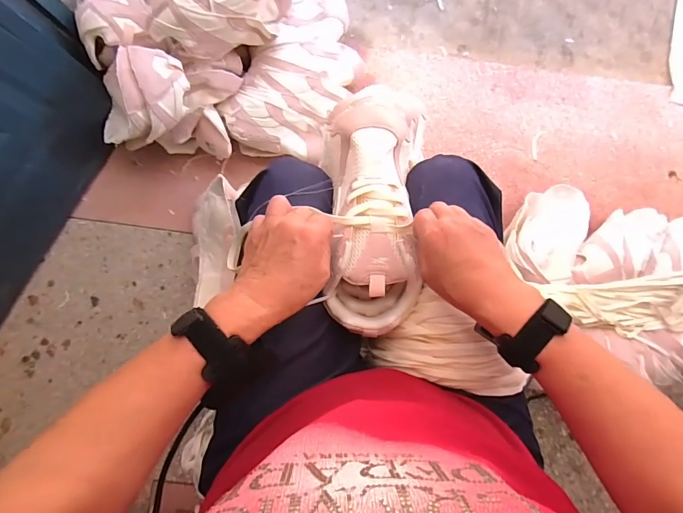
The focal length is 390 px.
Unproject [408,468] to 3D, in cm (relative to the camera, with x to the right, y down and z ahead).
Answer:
(3.6, 11.2, 20.3)

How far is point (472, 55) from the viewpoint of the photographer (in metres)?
0.91

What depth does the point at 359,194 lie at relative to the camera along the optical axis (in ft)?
1.29

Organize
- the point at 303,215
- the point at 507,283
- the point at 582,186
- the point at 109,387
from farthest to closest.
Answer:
1. the point at 582,186
2. the point at 303,215
3. the point at 507,283
4. the point at 109,387

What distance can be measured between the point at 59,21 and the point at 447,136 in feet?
2.56

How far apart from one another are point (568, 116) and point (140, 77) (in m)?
0.90

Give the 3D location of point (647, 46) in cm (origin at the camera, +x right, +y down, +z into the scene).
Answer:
(76.5, -52.3, 91.4)

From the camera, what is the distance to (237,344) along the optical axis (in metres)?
0.29

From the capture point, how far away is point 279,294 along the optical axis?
30.9 centimetres

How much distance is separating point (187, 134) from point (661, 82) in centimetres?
109.1

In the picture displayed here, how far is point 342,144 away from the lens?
0.42 metres

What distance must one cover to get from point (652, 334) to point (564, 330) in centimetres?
63.9

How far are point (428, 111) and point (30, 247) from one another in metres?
0.92

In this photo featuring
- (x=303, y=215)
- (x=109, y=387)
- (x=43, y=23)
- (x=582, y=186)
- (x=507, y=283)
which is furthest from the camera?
(x=582, y=186)

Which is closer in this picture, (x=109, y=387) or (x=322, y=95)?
(x=109, y=387)

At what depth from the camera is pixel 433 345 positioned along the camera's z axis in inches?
15.43

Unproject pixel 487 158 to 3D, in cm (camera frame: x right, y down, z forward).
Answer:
(34.8, -23.2, 89.4)

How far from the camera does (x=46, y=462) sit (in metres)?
0.24

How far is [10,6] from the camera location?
2.040ft

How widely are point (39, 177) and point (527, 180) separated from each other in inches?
40.02

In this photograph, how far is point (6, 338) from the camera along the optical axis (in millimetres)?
899

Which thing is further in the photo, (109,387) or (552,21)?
(552,21)

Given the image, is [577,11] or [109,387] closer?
[109,387]
